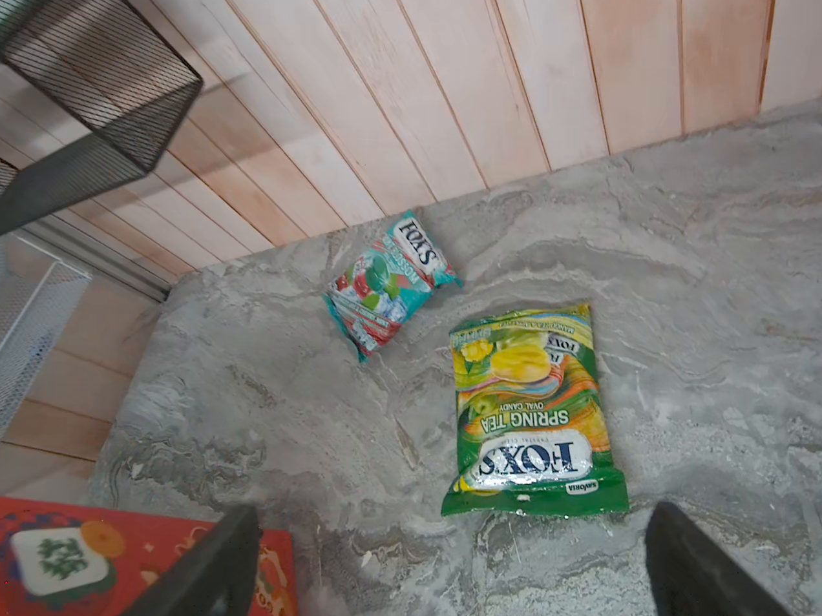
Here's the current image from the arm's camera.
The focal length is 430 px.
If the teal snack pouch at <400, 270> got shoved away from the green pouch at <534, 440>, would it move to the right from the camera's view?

No

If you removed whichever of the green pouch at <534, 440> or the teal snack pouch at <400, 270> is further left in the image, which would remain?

The green pouch

